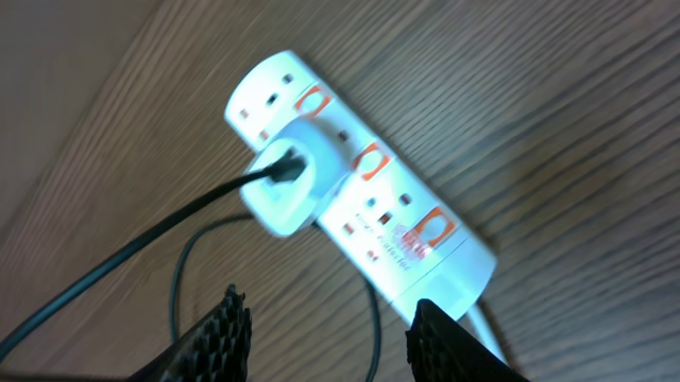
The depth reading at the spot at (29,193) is 15.4 inches.
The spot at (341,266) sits 9.9 inches from the camera.
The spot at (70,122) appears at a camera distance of 13.8 inches.
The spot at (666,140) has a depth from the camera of 6.9 inches.
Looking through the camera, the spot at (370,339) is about 9.8 inches away.
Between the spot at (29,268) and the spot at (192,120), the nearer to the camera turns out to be the spot at (192,120).
